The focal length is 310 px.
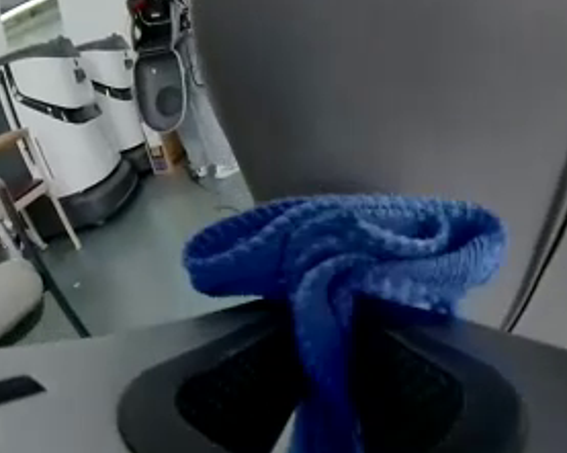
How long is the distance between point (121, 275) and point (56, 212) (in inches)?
25.43

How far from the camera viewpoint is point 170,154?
7.051 ft

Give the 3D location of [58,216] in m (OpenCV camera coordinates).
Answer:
(-1.256, -0.001, 1.603)

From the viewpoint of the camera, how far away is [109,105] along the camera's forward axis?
6.306 ft

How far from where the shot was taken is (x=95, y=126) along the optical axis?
1647 mm

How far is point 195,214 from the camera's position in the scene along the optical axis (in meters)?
1.665

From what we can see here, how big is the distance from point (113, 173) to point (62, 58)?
2.344ft

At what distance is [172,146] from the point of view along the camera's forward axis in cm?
214.6

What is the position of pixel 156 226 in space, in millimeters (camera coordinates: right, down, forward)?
(-666, 16, 1631)

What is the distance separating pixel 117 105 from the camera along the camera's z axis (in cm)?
195.5

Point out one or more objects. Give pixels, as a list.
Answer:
- blue cloth [340, 242]

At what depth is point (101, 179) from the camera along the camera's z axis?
5.509 feet

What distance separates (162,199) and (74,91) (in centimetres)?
79.1

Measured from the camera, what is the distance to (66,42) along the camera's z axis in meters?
1.417
